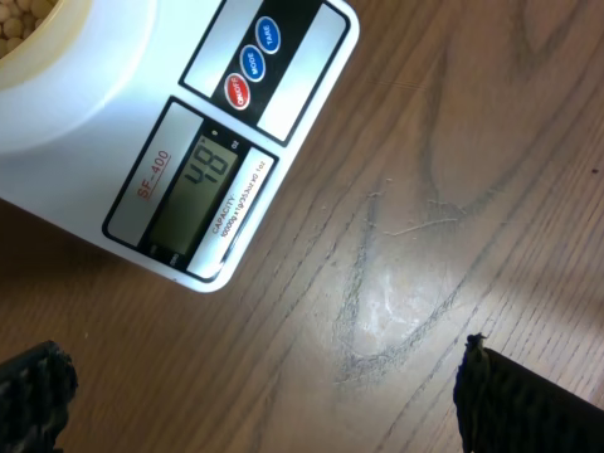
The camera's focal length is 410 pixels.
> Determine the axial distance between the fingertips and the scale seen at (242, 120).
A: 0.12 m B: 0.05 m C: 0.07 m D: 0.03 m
A
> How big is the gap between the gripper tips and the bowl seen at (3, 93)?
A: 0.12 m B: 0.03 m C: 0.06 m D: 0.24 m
A
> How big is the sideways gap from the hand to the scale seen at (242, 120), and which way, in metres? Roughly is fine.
0.01 m to the left.
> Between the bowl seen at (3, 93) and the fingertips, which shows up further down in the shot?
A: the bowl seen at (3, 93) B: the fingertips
B
